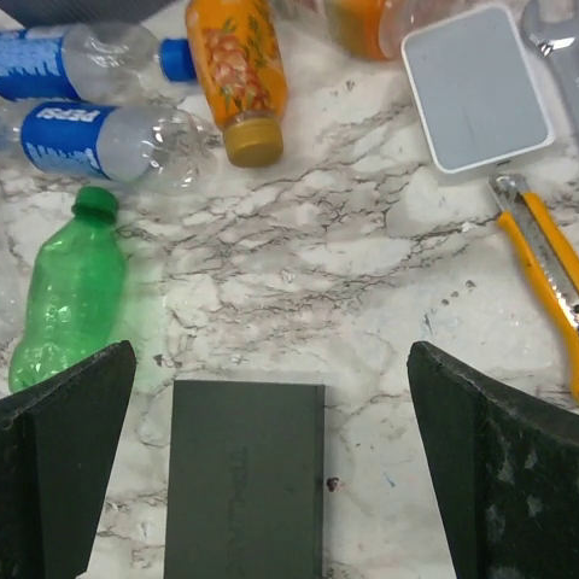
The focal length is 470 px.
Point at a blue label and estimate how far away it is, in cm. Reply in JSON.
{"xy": [22, 59], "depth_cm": 36.1}
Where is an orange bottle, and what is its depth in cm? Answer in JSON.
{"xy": [230, 33], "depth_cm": 30.3}
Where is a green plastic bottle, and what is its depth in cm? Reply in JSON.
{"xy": [79, 278], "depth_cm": 32.1}
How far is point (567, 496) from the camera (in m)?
0.064
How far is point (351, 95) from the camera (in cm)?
33.9
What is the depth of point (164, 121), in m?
0.331
